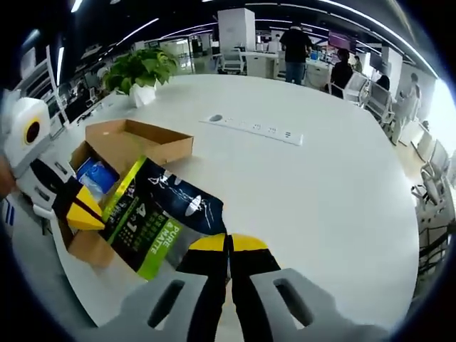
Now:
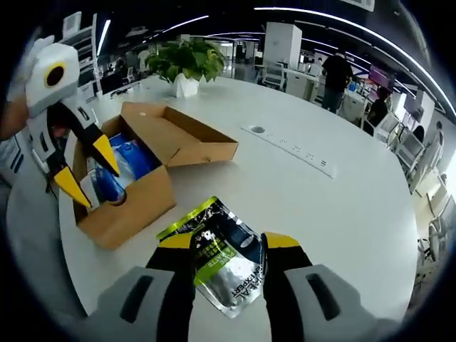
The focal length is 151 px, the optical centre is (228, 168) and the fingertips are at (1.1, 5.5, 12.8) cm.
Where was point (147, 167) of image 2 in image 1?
[114, 183]
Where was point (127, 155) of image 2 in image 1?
[95, 177]
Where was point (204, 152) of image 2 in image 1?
[161, 154]
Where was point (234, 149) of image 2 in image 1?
[191, 144]
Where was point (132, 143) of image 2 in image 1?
[98, 164]
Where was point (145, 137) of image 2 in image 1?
[107, 156]
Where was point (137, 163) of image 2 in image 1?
[104, 181]
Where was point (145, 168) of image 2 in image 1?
[112, 184]
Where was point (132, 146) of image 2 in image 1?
[98, 167]
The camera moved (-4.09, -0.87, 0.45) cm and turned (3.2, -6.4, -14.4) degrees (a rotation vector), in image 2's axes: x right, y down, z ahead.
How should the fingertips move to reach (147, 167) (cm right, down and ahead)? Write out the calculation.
Match in image 1: (114, 183)
Lens distortion: too large to triangulate
Depth ~ 21.2 cm
Right of the camera ~ -12.6 cm
Down from the camera ~ -0.1 cm
Offset = (right, down, depth) - fingertips = (-12.6, -0.1, 21.2) - (1.1, 5.5, 12.8) = (-13.7, -5.6, 8.4) cm
Would closing now pinch that exact spot? no
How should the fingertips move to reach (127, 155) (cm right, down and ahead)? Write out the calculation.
Match in image 1: (95, 177)
Lens distortion: too large to triangulate
Depth ~ 20.5 cm
Right of the camera ~ -16.3 cm
Down from the camera ~ -2.1 cm
Offset = (right, down, depth) - fingertips = (-16.3, -2.1, 20.5) - (1.1, 5.5, 12.8) = (-17.4, -7.6, 7.7) cm
Would closing now pinch that exact spot? no
